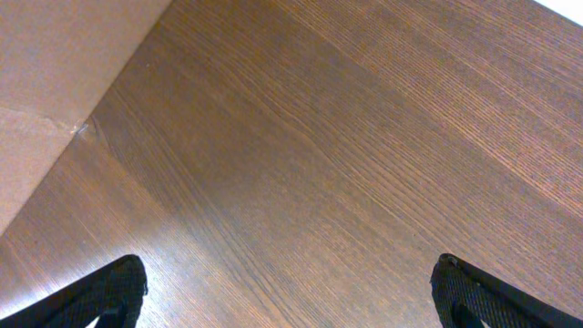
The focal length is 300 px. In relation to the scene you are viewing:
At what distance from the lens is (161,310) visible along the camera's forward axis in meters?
0.362

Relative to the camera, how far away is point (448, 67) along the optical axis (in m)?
0.310

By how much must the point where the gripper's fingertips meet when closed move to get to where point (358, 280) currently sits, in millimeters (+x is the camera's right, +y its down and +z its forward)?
(70, 88, 217)

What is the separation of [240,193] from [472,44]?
0.986 feet

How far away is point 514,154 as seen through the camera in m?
0.290

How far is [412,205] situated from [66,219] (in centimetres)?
44.9

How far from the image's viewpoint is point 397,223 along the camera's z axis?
0.308 metres

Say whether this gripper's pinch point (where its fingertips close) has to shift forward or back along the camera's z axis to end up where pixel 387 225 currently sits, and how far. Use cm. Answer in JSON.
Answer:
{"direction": "forward", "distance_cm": 21.5}

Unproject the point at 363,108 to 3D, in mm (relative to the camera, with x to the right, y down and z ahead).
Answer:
(77, -62, 326)

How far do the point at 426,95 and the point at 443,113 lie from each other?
0.026 meters

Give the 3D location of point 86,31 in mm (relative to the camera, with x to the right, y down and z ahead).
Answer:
(-239, -155, 340)

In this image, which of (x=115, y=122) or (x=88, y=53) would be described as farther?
(x=115, y=122)

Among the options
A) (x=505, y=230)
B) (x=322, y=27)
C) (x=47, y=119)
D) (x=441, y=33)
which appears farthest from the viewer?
(x=47, y=119)

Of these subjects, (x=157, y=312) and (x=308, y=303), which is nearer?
(x=308, y=303)

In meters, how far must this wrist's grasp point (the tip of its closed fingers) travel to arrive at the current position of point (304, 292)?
0.253

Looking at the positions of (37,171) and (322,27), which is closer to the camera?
(322,27)

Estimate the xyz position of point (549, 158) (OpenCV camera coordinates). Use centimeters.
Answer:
(24.8, -0.7, 28.3)

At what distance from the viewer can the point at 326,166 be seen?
0.330 metres

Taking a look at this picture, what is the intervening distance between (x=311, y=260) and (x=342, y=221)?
0.055 metres

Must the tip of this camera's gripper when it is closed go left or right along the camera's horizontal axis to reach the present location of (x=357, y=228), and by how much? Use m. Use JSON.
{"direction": "right", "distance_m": 0.070}

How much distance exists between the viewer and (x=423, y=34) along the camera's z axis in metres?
0.319

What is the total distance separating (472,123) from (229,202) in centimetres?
27.9

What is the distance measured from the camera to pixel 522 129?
290 millimetres

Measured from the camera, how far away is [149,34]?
39.9 cm

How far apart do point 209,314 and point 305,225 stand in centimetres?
15.8

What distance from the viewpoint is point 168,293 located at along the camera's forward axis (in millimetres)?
361

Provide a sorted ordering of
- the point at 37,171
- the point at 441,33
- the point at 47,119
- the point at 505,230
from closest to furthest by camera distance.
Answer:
the point at 505,230 < the point at 441,33 < the point at 47,119 < the point at 37,171
